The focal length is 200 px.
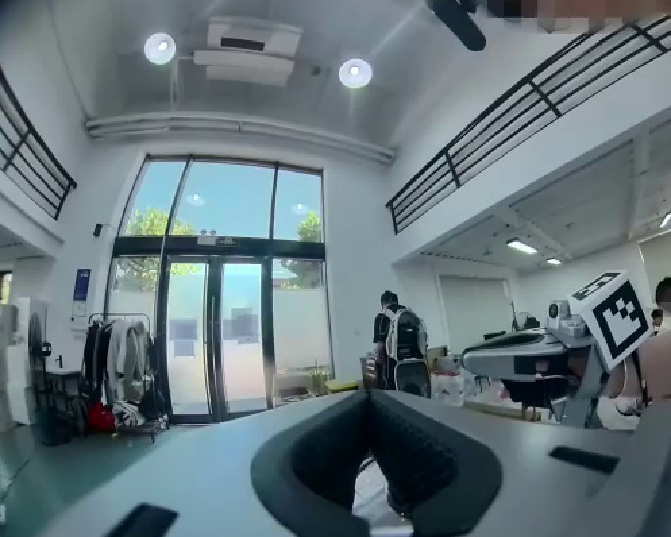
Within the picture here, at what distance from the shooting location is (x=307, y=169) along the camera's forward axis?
16.073ft

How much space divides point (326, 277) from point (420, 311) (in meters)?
2.274

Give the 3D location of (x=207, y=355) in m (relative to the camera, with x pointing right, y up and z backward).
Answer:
(-2.225, -1.404, -3.050)

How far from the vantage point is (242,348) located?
327.7 centimetres

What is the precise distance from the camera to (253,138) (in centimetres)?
429.7

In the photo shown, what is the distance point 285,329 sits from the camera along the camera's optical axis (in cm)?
357.4

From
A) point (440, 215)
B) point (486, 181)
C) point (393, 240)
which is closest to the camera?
point (486, 181)

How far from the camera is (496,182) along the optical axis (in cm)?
215.6

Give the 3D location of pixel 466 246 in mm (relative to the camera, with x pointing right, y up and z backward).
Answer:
(3042, 596, -4165)

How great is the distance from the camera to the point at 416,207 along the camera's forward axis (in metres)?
3.957

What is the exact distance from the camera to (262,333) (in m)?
3.438

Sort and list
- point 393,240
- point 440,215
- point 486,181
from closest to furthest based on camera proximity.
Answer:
1. point 486,181
2. point 440,215
3. point 393,240

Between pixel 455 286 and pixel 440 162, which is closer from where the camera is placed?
pixel 440 162

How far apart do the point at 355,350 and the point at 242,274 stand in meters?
2.533

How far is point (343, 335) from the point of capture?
3.613m

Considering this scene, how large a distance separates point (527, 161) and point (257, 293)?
4.570m

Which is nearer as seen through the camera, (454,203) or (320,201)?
(454,203)

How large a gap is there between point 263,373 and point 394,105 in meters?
6.349

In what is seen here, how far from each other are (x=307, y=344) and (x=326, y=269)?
1.500m

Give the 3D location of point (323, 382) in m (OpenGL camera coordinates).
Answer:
(-0.260, -1.980, -3.225)

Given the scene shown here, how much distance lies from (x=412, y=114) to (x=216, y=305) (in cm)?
571.4

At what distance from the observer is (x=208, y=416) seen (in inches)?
106.13
